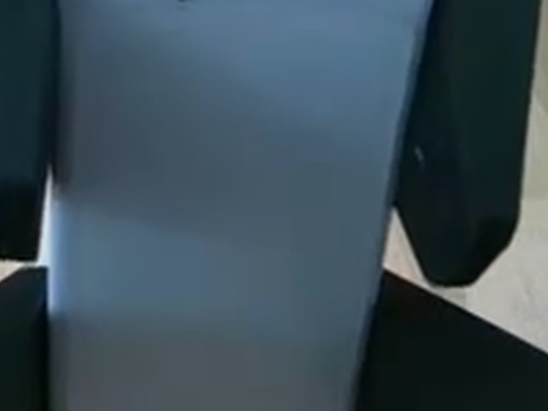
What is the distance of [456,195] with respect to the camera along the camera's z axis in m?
0.080

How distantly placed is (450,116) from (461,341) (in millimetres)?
22

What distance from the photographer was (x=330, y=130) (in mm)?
83

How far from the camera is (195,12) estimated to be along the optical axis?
0.076 metres

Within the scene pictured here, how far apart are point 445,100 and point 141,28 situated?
27 millimetres

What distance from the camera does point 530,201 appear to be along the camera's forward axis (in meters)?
0.265

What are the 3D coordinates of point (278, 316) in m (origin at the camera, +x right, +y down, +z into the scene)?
(0.000, 0.011, 0.091)

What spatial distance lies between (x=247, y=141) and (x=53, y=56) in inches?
0.77

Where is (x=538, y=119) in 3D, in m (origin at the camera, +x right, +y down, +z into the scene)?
(0.080, -0.027, 0.290)

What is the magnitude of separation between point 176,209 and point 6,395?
0.075ft

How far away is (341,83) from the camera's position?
81 millimetres

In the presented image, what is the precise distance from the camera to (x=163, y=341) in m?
0.090

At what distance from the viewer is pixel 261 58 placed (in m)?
0.079

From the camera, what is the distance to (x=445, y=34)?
0.262ft

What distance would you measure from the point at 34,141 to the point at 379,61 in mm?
31

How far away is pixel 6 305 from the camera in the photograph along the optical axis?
0.089 metres

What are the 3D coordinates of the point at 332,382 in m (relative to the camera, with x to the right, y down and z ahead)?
(0.006, 0.018, 0.096)
